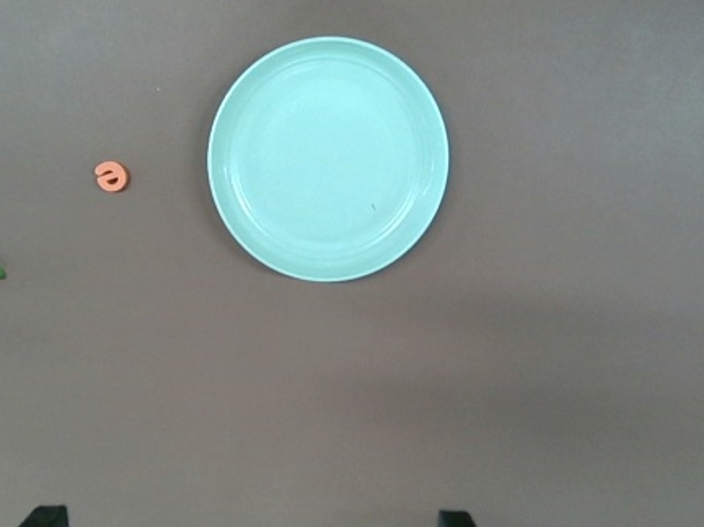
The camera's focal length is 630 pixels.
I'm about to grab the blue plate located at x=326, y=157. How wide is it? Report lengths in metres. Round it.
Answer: 0.20 meters
